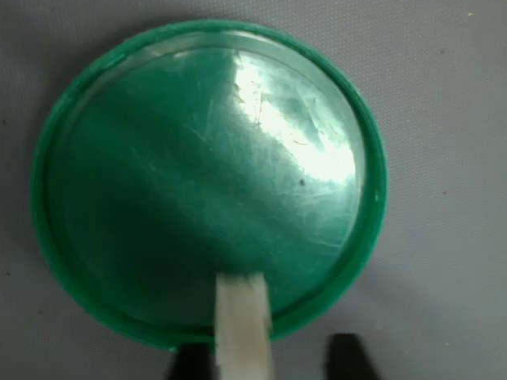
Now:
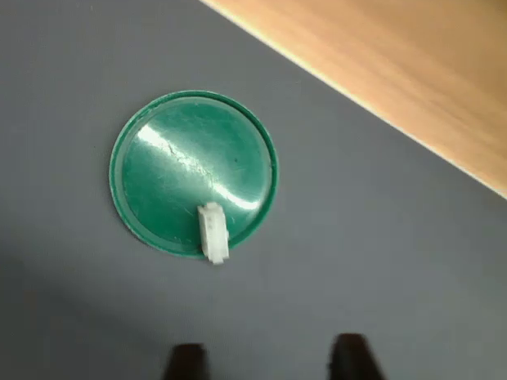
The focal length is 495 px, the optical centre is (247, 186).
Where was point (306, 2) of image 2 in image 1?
out of view
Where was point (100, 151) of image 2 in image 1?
[21, 133]
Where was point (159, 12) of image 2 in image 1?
out of view
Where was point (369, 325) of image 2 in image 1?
out of view
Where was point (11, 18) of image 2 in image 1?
out of view
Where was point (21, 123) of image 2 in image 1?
out of view
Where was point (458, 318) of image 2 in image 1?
out of view
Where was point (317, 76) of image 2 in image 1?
out of view
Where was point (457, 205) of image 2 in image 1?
out of view
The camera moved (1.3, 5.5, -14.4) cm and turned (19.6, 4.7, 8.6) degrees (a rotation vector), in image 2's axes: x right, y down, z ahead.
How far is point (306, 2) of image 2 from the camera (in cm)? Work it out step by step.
Same point in image 1: out of view, so can't triangulate
Depth by eye ≈ 28.4 cm
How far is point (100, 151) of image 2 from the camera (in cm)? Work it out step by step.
Same point in image 1: (21, 133)
Lens distortion: small
Corrected for the turn = (21, 133) rotated by (-19.6, -4.7, -8.6) degrees = (-32, 347)
Parallax in y = 347 - 151 = 196 px
Pixels from centre = 347 - 186 = 161 px
Depth = (focal length × move down - pixels from centre × move ahead) / parallax = (495 × 5.5 - 161 × (-14.4)) / 196 = (2722.5 - (-2318.4)) / 196 = 5040.9 / 196 = 25.7 cm
